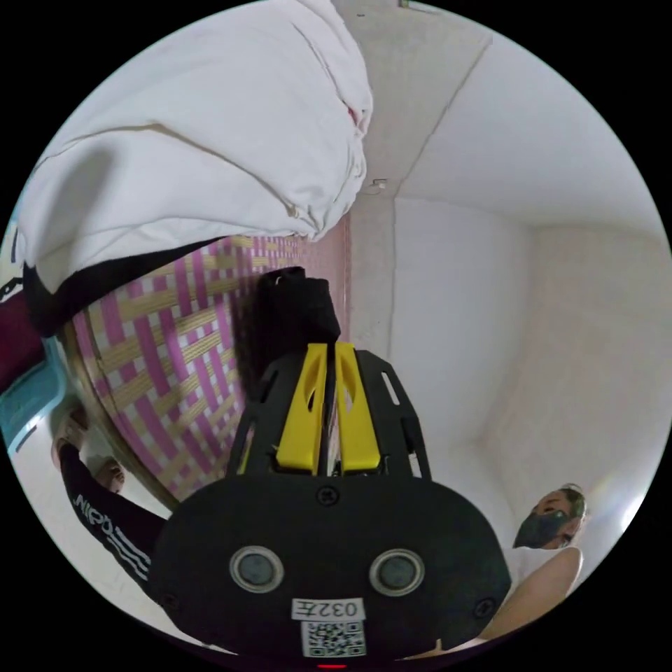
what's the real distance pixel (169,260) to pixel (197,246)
around 1.8 inches
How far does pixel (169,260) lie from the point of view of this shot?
around 6.0 inches
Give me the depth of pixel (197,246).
around 7.3 inches
